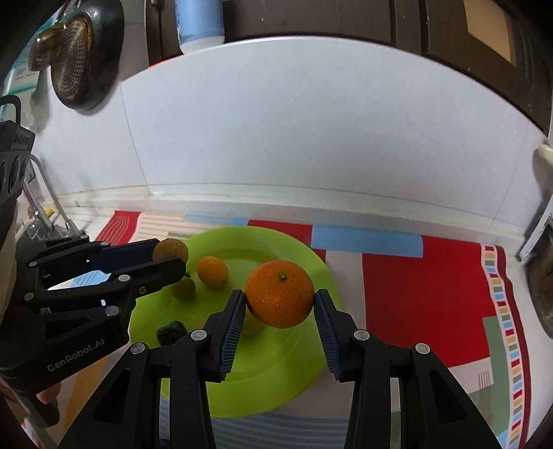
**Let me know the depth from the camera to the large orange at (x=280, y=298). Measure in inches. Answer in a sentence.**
Relative to the camera, the large orange at (x=280, y=298) sits at a depth of 4.3 inches.

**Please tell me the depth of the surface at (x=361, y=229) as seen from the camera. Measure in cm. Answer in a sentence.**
The range from the camera to the surface at (x=361, y=229) is 26.5 centimeters.

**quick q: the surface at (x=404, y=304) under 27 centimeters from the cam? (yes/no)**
yes

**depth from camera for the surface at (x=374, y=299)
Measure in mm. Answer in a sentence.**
From where the picture was taken, the surface at (x=374, y=299) is about 207 millimeters away.

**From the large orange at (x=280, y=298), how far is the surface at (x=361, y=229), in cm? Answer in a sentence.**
distance from the large orange at (x=280, y=298) to the surface at (x=361, y=229) is roughly 19.4 centimeters

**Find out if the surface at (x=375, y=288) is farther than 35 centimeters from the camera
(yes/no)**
no

